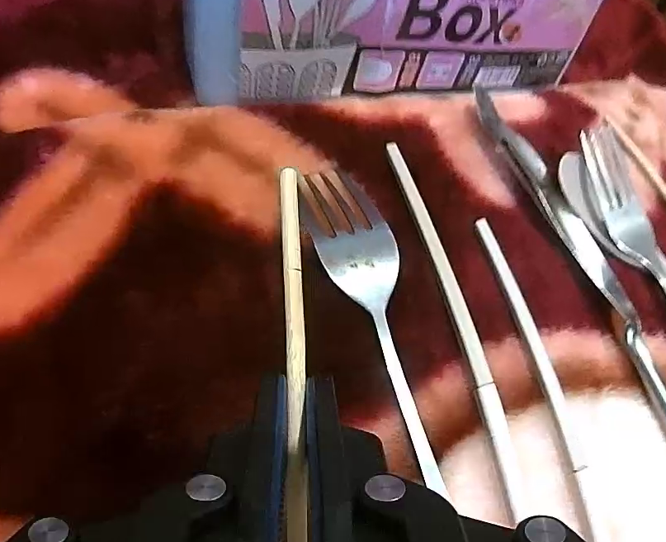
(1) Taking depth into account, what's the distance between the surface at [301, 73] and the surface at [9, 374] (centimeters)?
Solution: Roughly 14.1 centimeters.
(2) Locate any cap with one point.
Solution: I don't see the cap anywhere in the frame.
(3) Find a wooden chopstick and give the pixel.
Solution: [289, 253]
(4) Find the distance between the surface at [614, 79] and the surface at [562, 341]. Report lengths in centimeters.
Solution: The distance is about 21.5 centimeters.
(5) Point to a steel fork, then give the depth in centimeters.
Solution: [361, 259], 14.7 centimeters
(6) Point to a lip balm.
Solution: I don't see any lip balm in this image.
